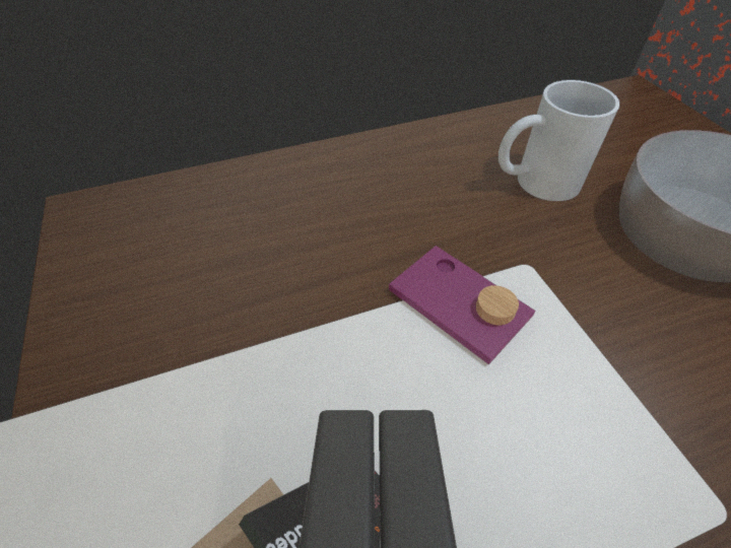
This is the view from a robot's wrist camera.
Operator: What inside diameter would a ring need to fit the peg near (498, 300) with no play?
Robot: 3.1 cm
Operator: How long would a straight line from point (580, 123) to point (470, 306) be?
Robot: 19.2 cm
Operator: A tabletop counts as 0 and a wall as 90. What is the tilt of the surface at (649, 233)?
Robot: 80 deg
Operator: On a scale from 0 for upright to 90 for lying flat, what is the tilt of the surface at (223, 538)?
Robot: 90 deg
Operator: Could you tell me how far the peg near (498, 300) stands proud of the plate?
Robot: 1.1 cm
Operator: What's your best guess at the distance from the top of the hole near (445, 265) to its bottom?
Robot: 0.5 cm
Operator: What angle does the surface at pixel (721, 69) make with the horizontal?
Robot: 90 deg
